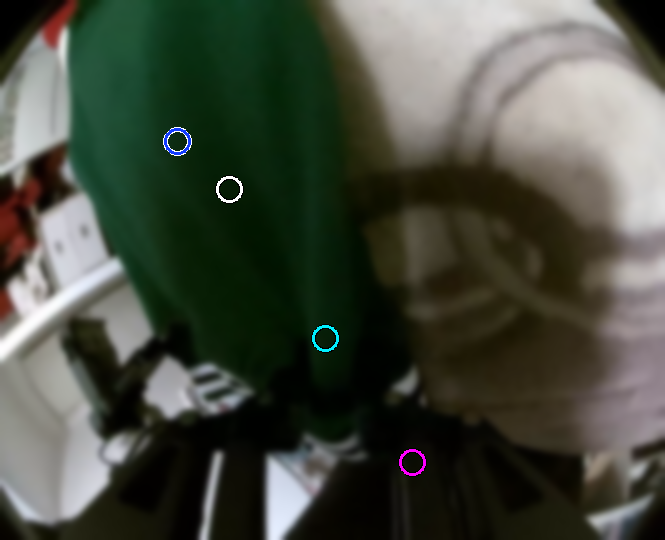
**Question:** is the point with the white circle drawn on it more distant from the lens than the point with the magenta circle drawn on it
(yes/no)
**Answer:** Yes.

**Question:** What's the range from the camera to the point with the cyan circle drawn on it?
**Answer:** 9.6 centimetres.

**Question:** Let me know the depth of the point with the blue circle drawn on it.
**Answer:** 9.4 centimetres.

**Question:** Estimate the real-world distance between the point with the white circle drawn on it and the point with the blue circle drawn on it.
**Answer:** 4.0 centimetres.

